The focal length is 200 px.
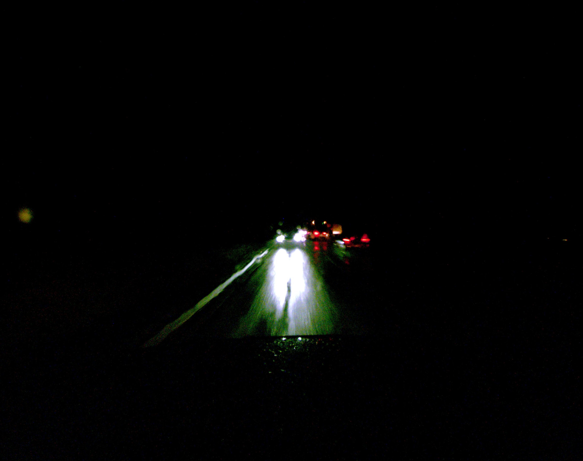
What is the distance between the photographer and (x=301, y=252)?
14.8 metres

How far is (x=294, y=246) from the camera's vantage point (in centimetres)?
1990

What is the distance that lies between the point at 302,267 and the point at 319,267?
0.75 m

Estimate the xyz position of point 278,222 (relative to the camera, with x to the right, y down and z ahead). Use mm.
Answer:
(-4568, -3067, 64583)

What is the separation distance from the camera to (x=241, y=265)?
8.95m

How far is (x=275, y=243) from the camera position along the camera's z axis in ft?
73.3

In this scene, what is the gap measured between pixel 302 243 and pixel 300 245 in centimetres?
220

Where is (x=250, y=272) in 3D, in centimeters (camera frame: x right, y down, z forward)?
(-174, 162, 846)

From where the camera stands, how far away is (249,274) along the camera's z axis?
25.7ft

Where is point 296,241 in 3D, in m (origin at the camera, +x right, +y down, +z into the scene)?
(0.38, 0.80, 19.53)

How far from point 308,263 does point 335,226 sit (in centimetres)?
2693

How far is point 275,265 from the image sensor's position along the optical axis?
9.65 metres

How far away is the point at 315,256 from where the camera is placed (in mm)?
12627

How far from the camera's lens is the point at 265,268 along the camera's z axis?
28.9 feet

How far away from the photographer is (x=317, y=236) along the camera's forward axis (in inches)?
1086
